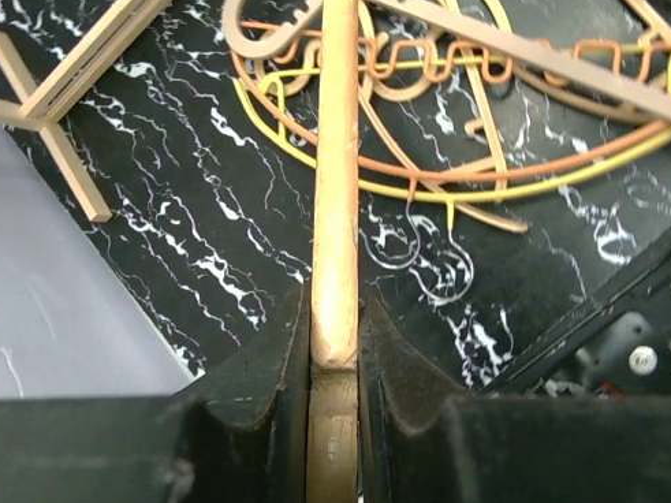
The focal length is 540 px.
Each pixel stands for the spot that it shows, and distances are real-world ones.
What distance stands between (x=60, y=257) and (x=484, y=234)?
0.44m

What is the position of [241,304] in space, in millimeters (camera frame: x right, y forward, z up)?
(-93, 533, -52)

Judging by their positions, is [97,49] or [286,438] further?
[97,49]

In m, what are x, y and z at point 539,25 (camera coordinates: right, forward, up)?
(0.166, 0.428, 0.185)

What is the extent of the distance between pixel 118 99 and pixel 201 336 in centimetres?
27.2

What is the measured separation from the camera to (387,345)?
10.4 centimetres

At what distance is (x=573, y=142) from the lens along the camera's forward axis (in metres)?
0.42

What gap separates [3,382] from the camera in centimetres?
43.6

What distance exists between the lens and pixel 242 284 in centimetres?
53.2

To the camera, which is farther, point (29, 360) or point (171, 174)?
point (171, 174)

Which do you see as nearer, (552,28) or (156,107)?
(552,28)

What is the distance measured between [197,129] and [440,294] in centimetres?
29.3

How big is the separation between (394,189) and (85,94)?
378 mm

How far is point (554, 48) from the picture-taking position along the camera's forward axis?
425 millimetres

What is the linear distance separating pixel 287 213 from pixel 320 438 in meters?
0.41

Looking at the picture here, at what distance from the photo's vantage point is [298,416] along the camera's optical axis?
3.70 inches

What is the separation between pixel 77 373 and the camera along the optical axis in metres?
0.49

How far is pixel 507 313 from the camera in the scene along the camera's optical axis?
17.58 inches

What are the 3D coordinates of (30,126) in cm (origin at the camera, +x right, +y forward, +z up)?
(-32.9, 57.6, 13.5)

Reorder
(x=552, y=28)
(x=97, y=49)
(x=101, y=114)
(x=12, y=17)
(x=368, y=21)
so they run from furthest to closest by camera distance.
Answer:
(x=12, y=17) > (x=101, y=114) > (x=97, y=49) > (x=368, y=21) > (x=552, y=28)

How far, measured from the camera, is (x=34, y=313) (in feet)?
1.66

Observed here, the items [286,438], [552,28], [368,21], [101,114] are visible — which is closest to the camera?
[286,438]

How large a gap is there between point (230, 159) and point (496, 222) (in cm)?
26.4
